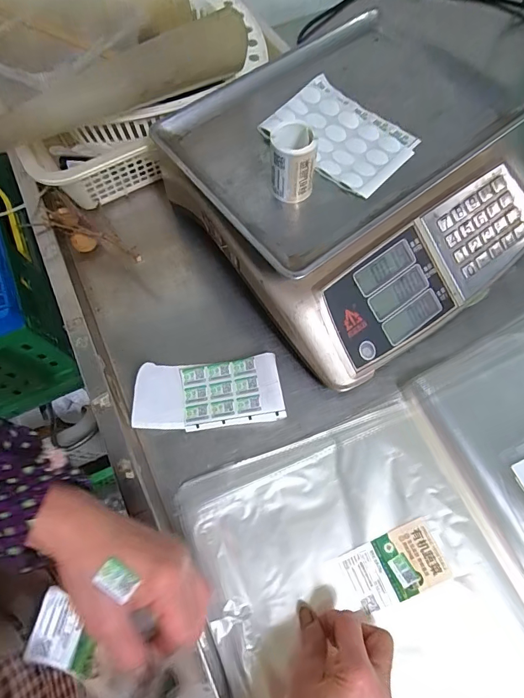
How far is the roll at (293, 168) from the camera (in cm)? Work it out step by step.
Edges: (294, 121), (294, 205)
True size ≈ 7.9 cm
Size in the image = 205 − 121 = 84 px
Focal length ≈ 410 px
Depth = focal length × true size / size in the image = 410 × 7.9 / 84 = 38.6 cm
